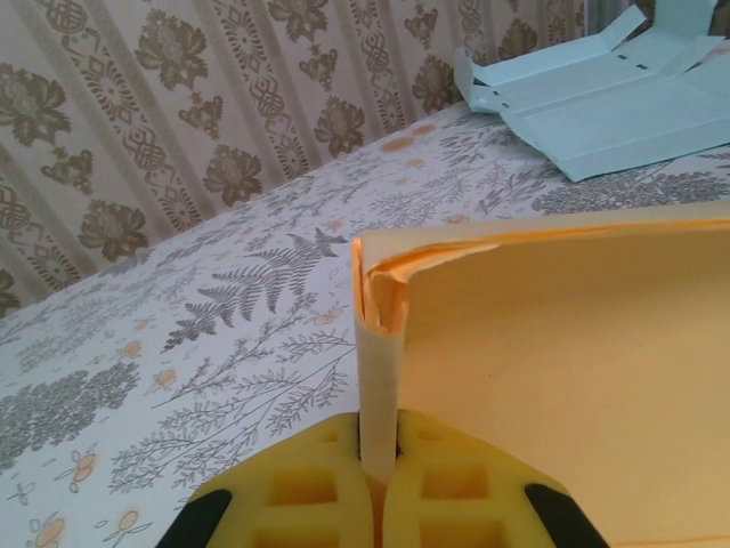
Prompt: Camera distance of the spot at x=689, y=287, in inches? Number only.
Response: 4.4

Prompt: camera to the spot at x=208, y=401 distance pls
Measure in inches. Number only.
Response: 9.9

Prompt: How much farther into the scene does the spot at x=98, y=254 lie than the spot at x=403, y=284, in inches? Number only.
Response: 16.1

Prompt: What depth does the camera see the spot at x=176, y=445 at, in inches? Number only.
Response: 9.1

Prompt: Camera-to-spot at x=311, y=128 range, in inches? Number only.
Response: 20.8

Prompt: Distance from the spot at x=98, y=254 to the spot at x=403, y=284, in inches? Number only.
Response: 20.0

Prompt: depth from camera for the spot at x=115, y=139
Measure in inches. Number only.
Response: 17.5

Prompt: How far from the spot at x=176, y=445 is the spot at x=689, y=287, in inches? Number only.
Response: 9.3

